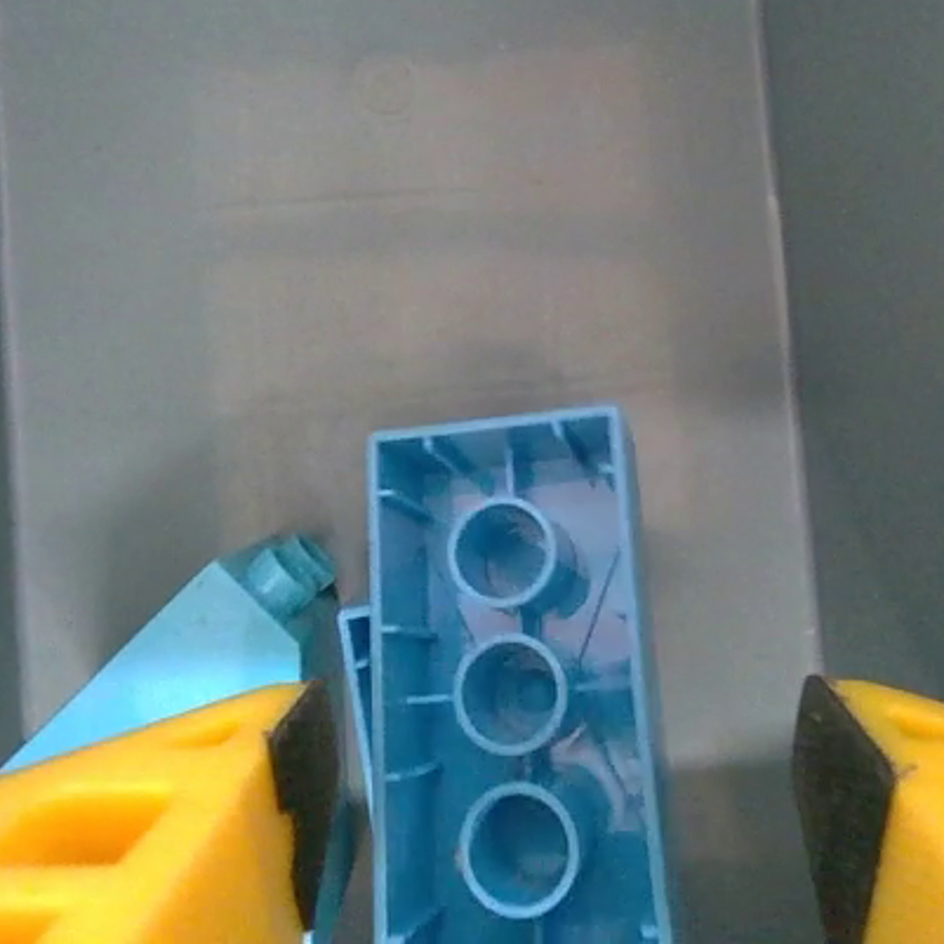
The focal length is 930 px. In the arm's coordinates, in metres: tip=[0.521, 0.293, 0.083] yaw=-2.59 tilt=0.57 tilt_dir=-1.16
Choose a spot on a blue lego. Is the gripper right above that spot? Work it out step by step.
Blue lego: at (530, 843)
Spot straight below the gripper: (548, 683)
Offset right in the picture ≈ -0.002 m
Offset up in the picture ≈ -0.017 m
Picture right, in the arm's axes = (cos(yaw), sin(yaw)) = (cos(-2.59), sin(-2.59)) = (-0.852, -0.524)
Picture up, in the arm's axes = (-sin(yaw), cos(yaw)) = (0.524, -0.852)
Move = offset right * picture right + offset up * picture up = -0.002 * (-0.852, -0.524) + (-0.017) * (0.524, -0.852) = (-0.007, 0.016) m
Goal = tip + move = (0.521, 0.293) + (-0.007, 0.016) = (0.514, 0.309) m
Distance to move = sqrt((-0.007)^2 + 0.016^2) = 0.017 m
Lined up (within 0.02 m)? 0.017 < 0.02, so yes
